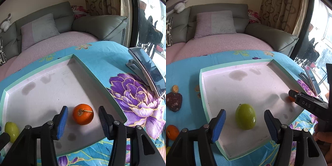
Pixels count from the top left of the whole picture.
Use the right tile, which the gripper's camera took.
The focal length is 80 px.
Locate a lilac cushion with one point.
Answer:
[215,23]

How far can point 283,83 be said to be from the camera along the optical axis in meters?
0.268

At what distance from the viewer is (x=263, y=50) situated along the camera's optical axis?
17.89 inches

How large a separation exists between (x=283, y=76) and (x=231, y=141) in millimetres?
285

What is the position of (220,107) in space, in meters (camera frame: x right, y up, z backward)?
(-0.064, -0.054, -0.160)

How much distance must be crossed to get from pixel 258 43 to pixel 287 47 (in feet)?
0.859

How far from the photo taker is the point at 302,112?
0.199 m

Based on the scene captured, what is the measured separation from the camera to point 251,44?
1.629 feet

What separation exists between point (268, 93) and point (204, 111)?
16.9 cm

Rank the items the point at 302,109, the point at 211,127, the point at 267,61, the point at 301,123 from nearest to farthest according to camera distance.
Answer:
the point at 211,127, the point at 301,123, the point at 302,109, the point at 267,61

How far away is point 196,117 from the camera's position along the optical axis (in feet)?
0.425

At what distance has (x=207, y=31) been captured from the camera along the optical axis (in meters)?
0.511

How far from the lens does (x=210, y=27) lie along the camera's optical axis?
50.7cm

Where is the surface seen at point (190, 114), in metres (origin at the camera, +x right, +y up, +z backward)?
(-0.132, -0.069, -0.130)

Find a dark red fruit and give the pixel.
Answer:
(173, 101)

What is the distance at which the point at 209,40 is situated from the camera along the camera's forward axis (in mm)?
443

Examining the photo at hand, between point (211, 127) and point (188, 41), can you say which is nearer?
point (211, 127)

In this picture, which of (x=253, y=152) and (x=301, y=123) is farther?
(x=301, y=123)

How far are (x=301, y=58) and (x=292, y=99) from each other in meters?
1.297
